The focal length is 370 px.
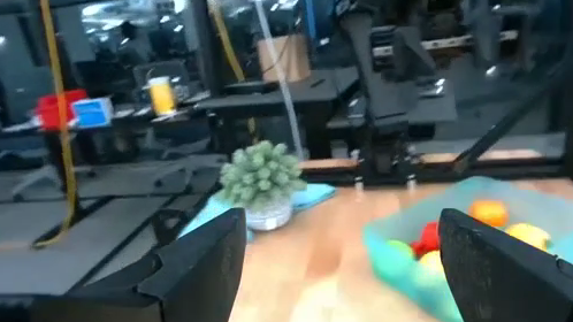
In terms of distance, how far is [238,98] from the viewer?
1.207 meters

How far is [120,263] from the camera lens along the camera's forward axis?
2186 millimetres

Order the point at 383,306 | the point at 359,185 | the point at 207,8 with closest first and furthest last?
the point at 383,306 → the point at 359,185 → the point at 207,8

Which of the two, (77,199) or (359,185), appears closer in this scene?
(359,185)

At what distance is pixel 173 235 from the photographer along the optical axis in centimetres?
66.7

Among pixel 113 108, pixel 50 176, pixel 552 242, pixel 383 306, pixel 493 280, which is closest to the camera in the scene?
pixel 493 280

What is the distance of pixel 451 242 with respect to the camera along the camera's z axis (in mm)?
96

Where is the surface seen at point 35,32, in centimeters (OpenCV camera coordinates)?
(-235.2, -120.3, 362.4)

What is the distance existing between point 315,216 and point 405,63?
12.79 inches

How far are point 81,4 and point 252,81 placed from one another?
3.167 meters

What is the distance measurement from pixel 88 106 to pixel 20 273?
1054 millimetres

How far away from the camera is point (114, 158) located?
397.0cm

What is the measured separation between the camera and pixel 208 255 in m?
0.076

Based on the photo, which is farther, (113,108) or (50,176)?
(50,176)

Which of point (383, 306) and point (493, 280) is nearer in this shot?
point (493, 280)

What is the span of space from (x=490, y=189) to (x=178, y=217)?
21.42 inches

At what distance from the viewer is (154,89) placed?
2.205 m

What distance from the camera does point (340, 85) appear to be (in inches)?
46.90

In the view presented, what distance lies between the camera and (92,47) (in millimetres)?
3701

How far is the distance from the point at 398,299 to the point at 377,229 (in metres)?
0.093

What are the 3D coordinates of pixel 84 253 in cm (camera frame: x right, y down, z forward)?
(-123.9, 57.1, 236.3)

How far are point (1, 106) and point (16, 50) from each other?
23.55 inches

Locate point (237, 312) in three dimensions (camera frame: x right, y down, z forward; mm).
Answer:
(-60, 189, 468)
